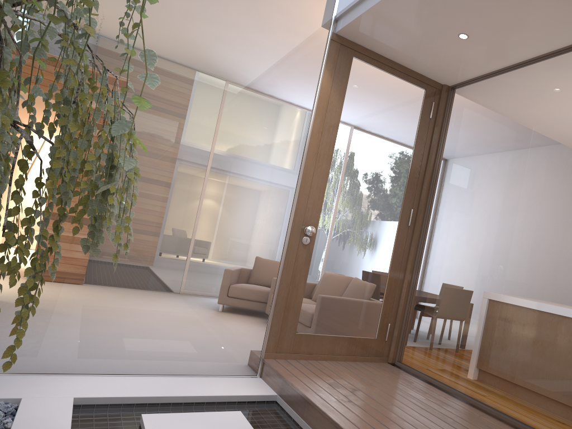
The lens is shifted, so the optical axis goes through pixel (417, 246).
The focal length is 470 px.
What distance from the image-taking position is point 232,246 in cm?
323

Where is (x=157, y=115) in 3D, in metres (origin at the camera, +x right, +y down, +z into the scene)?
(-1.64, -0.81, 2.92)

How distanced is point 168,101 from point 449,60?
1995 millimetres

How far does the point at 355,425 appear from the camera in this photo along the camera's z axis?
2.40 metres

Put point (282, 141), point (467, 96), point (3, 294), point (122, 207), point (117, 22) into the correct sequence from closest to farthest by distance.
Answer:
point (122, 207)
point (3, 294)
point (117, 22)
point (282, 141)
point (467, 96)

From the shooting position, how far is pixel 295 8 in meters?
3.35

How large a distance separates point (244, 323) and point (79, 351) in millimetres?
947

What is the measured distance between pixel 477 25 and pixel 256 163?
1.74 meters

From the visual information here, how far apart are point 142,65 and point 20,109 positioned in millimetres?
666

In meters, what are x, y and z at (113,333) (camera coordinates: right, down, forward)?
(-1.86, 0.54, 2.87)

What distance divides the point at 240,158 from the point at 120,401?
1633mm

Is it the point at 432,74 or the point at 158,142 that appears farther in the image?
the point at 432,74

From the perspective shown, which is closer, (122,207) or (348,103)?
(122,207)

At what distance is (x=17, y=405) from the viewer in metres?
2.33

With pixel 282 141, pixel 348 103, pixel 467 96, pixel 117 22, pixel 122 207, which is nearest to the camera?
pixel 122 207

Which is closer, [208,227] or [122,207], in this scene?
[122,207]

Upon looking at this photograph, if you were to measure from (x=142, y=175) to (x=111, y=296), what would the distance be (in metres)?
0.76

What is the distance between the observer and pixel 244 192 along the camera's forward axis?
3.25m

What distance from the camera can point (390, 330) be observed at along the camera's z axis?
401 centimetres

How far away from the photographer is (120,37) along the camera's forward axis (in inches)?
109

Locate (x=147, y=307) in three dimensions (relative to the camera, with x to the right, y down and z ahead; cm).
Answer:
(-170, 39, 297)

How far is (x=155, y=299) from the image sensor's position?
2989 millimetres

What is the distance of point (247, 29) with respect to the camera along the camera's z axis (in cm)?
318
